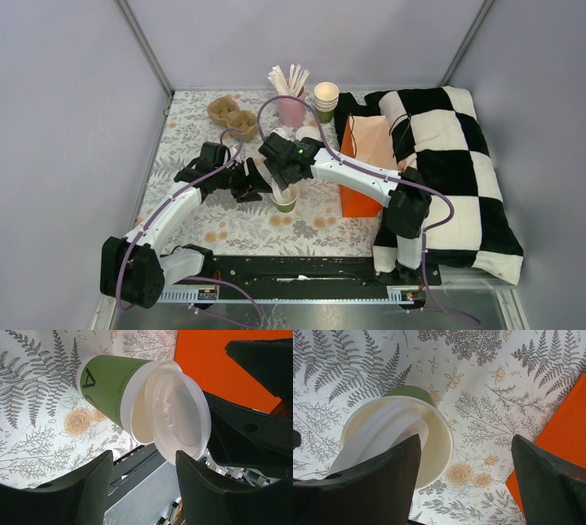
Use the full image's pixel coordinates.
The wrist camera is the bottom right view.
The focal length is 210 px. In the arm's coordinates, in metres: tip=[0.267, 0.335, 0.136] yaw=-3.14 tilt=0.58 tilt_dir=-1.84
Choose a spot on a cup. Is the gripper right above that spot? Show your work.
Cup: pixel (439, 440)
Going straight down, the gripper lands at: (449, 397)
Offset right in the picture: about -0.018 m
Offset up in the picture: about -0.014 m
Picture right, in the arm's axes = (cos(yaw), sin(yaw)) = (cos(-3.14), sin(-3.14)) = (-1.000, -0.002)
Picture up, in the arm's axes = (-sin(yaw), cos(yaw)) = (0.002, -1.000)
Move = offset right * picture right + offset up * picture up = -0.018 * (-1.000, -0.002) + (-0.014) * (0.002, -1.000) = (0.018, 0.014) m
Target = tip + move = (0.267, 0.335) + (0.018, 0.014) = (0.285, 0.349) m
Length of the move = sqrt(0.018^2 + 0.014^2) = 0.023 m
Lined up (within 0.02 m)? 0.023 >= 0.02, so no
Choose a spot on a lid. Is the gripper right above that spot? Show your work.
Lid: pixel (375, 432)
Going straight down, the gripper lands at: (449, 397)
Offset right in the picture: about -0.061 m
Offset up in the picture: about 0.009 m (measured parallel to the ground, though from here the point appears below the landing spot)
Picture right, in the arm's axes = (cos(yaw), sin(yaw)) = (cos(-3.14), sin(-3.14)) = (-1.000, -0.002)
Picture up, in the arm's axes = (-sin(yaw), cos(yaw)) = (0.002, -1.000)
Move = offset right * picture right + offset up * picture up = -0.061 * (-1.000, -0.002) + 0.009 * (0.002, -1.000) = (0.061, -0.009) m
Target = tip + move = (0.267, 0.335) + (0.061, -0.009) = (0.328, 0.326) m
Length of the move = sqrt(0.061^2 + (-0.009)^2) = 0.062 m
Lined up (within 0.02 m)? 0.062 >= 0.02, so no
